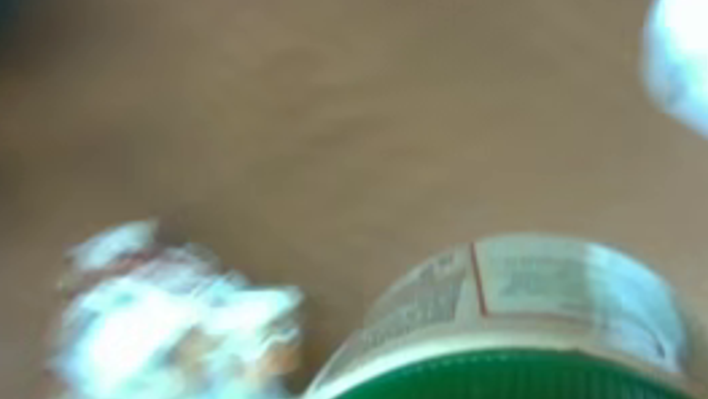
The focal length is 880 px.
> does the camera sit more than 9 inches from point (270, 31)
yes
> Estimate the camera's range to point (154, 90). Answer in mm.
511
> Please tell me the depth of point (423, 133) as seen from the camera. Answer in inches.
16.9
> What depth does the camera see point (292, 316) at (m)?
0.412
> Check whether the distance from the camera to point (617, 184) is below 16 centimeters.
no
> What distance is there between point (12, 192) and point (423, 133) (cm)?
24.2
